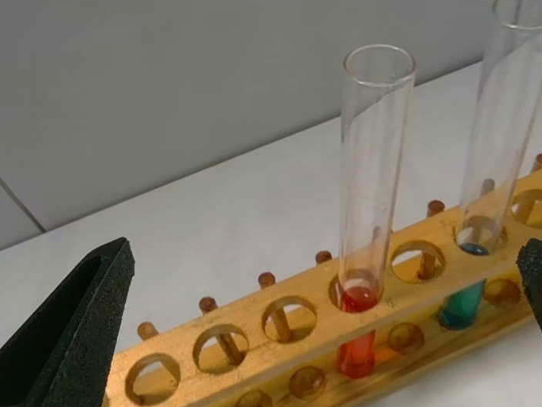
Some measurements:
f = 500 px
[request] If you were aiming the camera, would you swing it left or right to put the tube at (377, 65) dead centre?
[reply] Right
[request] For the slowest grab of the tube at (377, 65), should the gripper parked at the left or right edge of the picture be used?
[reply] Left
